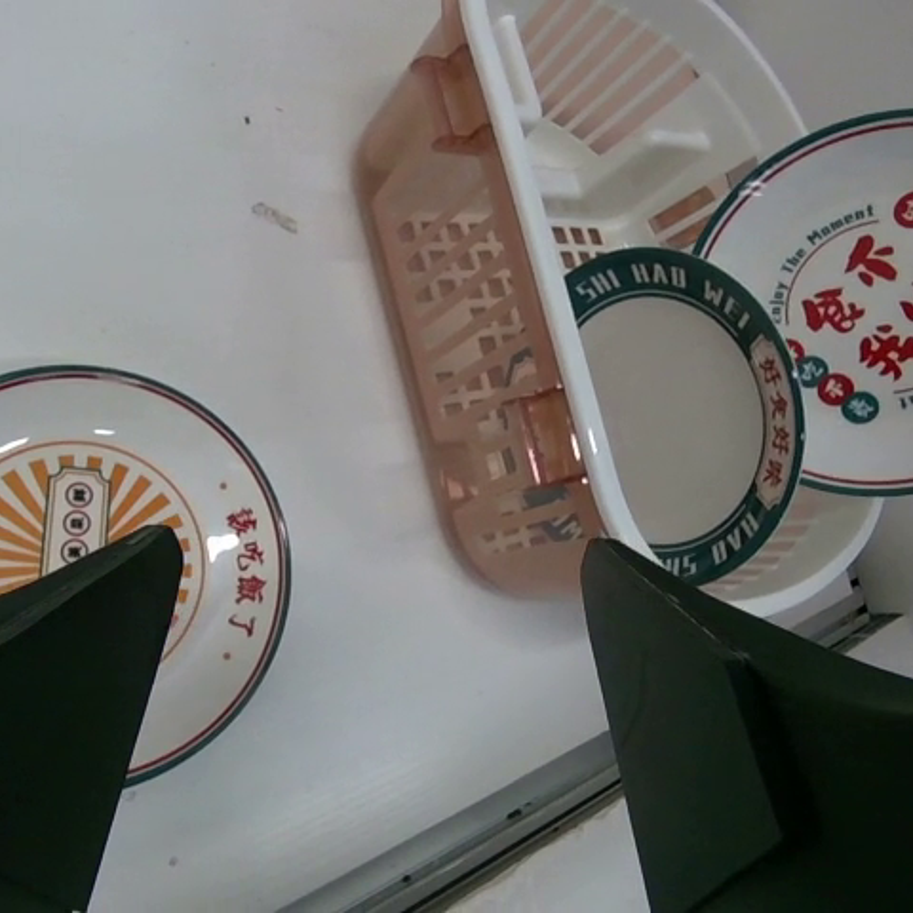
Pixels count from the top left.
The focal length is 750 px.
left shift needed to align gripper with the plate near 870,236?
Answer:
nope
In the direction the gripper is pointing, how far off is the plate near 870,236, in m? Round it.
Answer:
The plate near 870,236 is 0.28m ahead.
